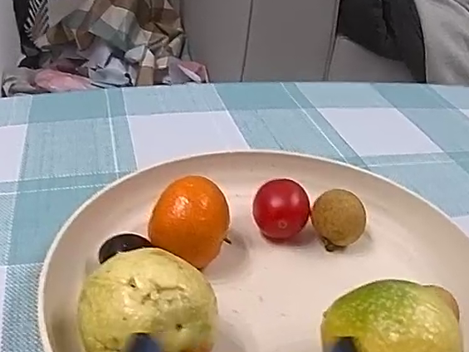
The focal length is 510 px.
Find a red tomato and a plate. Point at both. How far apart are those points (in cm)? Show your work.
Red tomato: pixel (282, 207), depth ≈ 24.4 cm
Plate: pixel (273, 289), depth ≈ 22.9 cm
Offset in the image plane ≈ 3.8 cm
Depth offset = 24.4 - 22.9 = 1.5 cm
Distance = √(offset in the image plane² + depth offset²) = √(3.8² + 1.5²) = 4.1 cm
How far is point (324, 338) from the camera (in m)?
0.17
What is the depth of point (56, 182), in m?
0.29
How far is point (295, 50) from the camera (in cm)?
95.1
